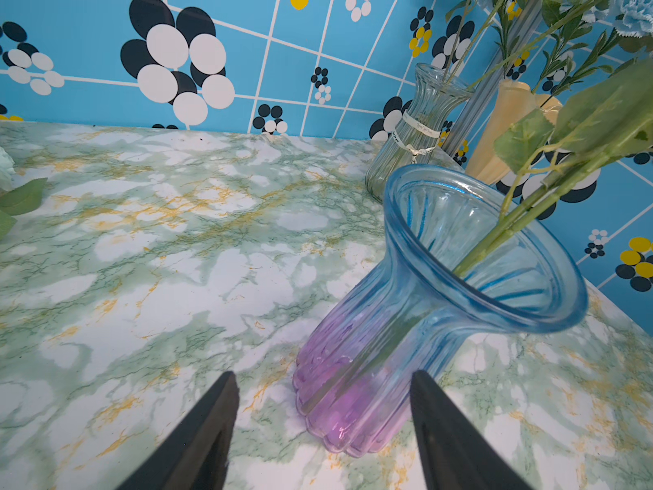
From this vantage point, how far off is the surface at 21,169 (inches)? 12.9 in.
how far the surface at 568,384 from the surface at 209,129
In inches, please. 26.9 in.
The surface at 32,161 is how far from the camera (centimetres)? 34.0 cm.
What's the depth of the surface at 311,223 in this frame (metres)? 0.435 m.
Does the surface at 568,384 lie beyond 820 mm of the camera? Nope.
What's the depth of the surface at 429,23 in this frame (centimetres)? 56.4 cm.
